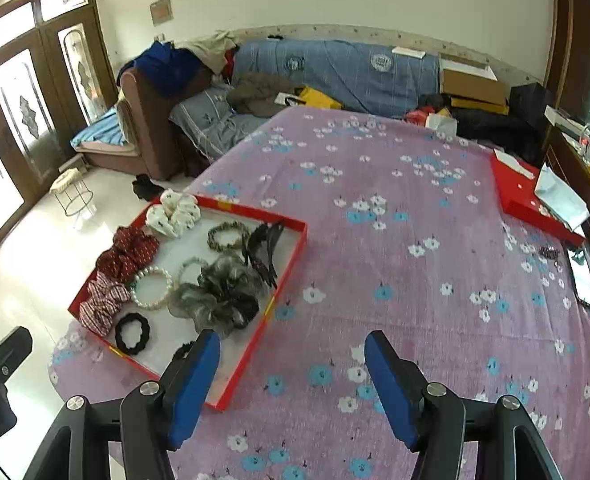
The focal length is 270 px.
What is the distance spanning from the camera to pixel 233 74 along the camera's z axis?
1770 mm

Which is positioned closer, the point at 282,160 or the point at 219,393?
the point at 219,393

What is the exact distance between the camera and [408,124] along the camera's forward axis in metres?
0.65

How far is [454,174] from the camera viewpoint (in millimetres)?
512

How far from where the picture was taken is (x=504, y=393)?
0.712 ft

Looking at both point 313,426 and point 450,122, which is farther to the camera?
point 450,122

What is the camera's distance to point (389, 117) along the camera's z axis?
4.804 ft

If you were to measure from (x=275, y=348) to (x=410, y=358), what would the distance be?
15.5 cm

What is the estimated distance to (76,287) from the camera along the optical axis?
1314mm

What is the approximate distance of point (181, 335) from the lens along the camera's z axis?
290 mm

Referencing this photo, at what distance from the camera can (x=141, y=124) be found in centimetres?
153.2

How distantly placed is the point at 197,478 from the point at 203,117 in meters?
1.78

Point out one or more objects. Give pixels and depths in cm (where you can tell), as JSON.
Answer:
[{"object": "red-rimmed tray", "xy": [292, 258], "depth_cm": 34.0}, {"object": "purple flowered cloth", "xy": [385, 266], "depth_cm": 35.8}, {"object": "pearl bracelet", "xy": [153, 286]}, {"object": "cluttered sofa", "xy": [341, 75], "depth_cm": 147.8}, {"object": "red box lid", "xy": [528, 204]}, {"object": "phone", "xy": [586, 278]}]

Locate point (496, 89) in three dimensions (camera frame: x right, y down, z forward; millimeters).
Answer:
(963, -751, 899)

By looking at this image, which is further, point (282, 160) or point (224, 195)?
point (282, 160)

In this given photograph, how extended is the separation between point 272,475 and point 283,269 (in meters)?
0.25

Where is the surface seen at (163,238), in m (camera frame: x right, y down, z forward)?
(-0.207, -0.005, 0.394)

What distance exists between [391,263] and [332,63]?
1610 mm
